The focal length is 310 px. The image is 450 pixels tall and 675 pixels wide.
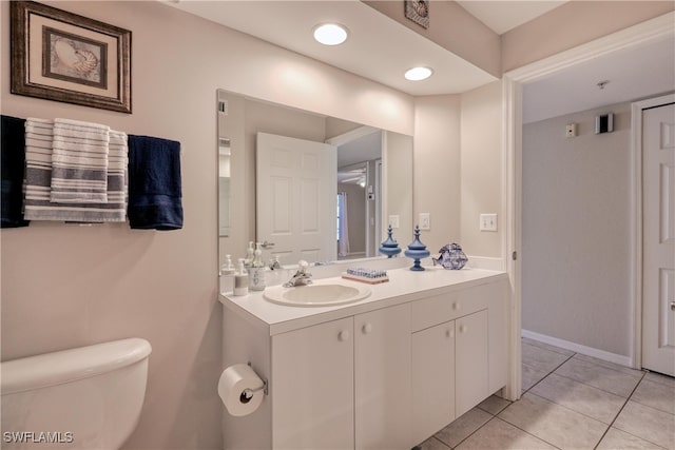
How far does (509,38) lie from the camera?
200 centimetres

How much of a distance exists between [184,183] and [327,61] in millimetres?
1068

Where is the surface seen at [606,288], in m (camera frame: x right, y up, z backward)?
(2.26, -0.53, -2.59)

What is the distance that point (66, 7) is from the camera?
1.12 meters

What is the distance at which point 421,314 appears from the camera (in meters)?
1.48

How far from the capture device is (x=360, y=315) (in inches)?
49.5

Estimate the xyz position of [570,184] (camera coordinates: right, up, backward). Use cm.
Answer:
(209, 36, -277)

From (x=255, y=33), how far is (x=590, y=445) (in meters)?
2.70

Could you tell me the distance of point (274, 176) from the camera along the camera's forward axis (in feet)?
5.49

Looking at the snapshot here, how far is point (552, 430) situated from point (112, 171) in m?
2.49

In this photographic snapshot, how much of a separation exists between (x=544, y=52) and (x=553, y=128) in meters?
1.29

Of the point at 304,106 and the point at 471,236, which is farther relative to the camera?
the point at 471,236

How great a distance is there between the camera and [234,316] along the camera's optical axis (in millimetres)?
1330

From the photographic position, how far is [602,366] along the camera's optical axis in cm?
249

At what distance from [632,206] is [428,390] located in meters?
2.30

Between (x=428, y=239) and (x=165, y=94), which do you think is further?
(x=428, y=239)

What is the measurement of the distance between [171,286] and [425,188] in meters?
1.76

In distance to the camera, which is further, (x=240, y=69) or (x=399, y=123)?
(x=399, y=123)

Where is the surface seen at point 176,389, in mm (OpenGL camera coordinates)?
(-695, -711, -1332)

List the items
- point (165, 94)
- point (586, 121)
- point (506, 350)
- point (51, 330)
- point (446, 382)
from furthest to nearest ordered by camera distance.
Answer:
point (586, 121), point (506, 350), point (446, 382), point (165, 94), point (51, 330)

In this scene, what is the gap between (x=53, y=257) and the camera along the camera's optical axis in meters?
1.09

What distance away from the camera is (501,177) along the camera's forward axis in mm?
2023

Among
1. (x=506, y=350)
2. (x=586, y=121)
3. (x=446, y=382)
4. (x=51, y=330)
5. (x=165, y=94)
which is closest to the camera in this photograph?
(x=51, y=330)
